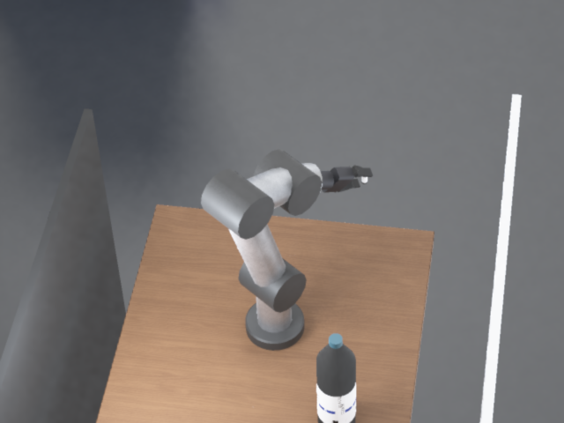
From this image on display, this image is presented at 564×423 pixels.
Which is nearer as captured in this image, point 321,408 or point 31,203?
point 321,408

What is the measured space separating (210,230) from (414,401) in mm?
1076

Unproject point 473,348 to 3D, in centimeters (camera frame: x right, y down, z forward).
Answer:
(58.9, 42.1, 512.0)

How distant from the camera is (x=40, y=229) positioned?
5.502 m

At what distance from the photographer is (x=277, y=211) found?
5523 mm

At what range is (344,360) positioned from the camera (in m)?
3.647

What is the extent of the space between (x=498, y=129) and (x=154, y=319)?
80.59 inches

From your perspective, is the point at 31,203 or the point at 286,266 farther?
the point at 31,203

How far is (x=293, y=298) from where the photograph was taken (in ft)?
12.791

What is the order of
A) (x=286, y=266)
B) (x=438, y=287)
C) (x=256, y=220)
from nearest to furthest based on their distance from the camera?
(x=256, y=220) < (x=286, y=266) < (x=438, y=287)

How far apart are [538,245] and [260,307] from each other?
169.8 centimetres

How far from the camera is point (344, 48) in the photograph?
603.8 cm

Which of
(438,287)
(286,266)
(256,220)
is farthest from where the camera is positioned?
(438,287)

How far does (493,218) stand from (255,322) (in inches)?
65.51

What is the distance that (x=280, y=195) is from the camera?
370.7 centimetres

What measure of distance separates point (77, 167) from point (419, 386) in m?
1.502

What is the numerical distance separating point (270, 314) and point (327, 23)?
7.847 ft

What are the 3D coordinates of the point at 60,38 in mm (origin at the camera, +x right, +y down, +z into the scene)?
(-815, -637, 6122)

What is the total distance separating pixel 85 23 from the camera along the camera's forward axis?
6.172 metres

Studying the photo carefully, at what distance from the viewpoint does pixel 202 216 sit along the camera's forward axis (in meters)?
4.290

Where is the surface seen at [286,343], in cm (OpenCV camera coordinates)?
(1.2, 31.5, 398.0)

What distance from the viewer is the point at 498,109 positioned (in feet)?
19.039
